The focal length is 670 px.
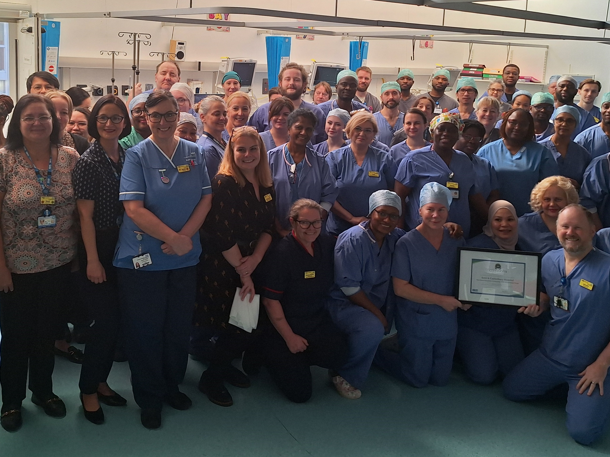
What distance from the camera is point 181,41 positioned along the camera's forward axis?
30.7 feet

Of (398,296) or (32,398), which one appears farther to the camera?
(398,296)

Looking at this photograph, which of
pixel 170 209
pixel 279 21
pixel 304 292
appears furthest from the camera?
pixel 279 21

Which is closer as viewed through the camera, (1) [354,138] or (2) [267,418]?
(2) [267,418]

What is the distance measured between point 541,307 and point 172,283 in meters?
2.09

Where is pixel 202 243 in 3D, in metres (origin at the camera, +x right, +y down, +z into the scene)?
(-0.57, 0.08, 3.67)

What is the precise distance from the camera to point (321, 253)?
3799 millimetres

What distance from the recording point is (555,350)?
3.67 m

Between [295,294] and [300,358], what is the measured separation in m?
0.36

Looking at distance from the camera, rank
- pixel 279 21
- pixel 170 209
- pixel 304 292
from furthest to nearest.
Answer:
pixel 279 21 → pixel 304 292 → pixel 170 209

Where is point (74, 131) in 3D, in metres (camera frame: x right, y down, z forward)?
(-1.48, -0.62, 4.21)

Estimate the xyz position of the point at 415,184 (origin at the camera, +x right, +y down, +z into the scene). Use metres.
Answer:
(0.72, -0.29, 4.39)

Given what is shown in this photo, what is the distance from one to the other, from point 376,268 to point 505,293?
745 millimetres

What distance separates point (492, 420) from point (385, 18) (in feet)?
30.3

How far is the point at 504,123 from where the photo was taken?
468 cm

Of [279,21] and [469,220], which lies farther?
[279,21]

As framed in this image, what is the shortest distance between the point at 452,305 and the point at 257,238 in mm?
1190

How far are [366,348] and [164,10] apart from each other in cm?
322

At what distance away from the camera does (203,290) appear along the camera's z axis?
3.73 metres

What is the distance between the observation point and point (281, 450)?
10.4ft

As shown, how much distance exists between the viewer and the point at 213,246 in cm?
357

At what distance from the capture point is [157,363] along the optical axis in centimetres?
330

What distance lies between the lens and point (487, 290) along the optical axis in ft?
12.7
